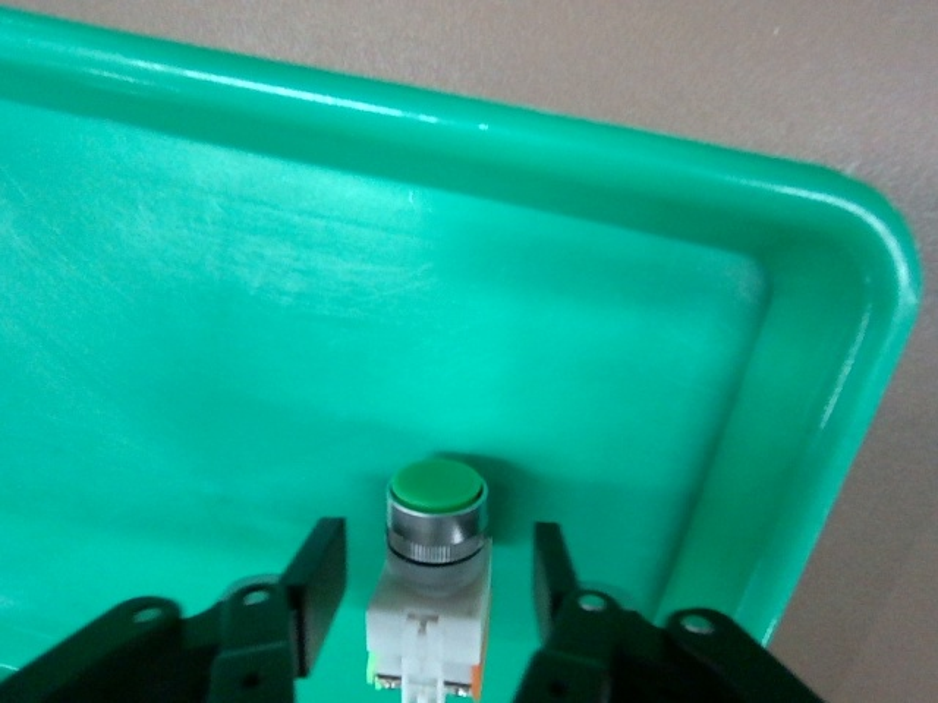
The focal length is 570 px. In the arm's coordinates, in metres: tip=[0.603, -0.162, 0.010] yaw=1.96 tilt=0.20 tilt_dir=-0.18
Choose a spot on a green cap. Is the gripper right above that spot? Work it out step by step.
Green cap: at (434, 504)
Spot straight below the gripper: (438, 572)
Offset right in the picture ≈ 0.002 m
Offset up in the picture ≈ 0.029 m
Picture right, in the arm's axes = (cos(yaw), sin(yaw)) = (cos(1.96), sin(1.96)) = (-0.379, 0.925)
Picture up, in the arm's axes = (-sin(yaw), cos(yaw)) = (-0.925, -0.379)
Move = offset right × picture right + offset up × picture up = 0.002 × (-0.379, 0.925) + 0.029 × (-0.925, -0.379) = (-0.028, -0.009) m
Goal = tip + move = (0.603, -0.162) + (-0.028, -0.009) = (0.575, -0.171) m
Length of the move = √((-0.028)² + (-0.009)²) = 0.029 m
Lined up (within 0.02 m)? 0.029 ≥ 0.02, so no
